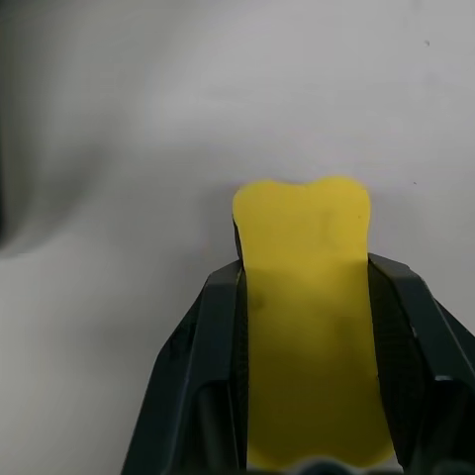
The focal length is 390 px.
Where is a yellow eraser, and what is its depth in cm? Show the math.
Location: (303, 288)
Endpoints: (304, 184), (320, 456)
Size in the image = sqrt((320 - 304)**2 + (456 - 184)**2) = 272 px
True size ~ 6.1 cm
Distance = focal length * true size / size in the image = 390 * 6.1 / 272 = 8.7 cm
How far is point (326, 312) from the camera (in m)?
0.088
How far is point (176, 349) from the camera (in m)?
0.066
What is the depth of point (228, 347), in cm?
6.3
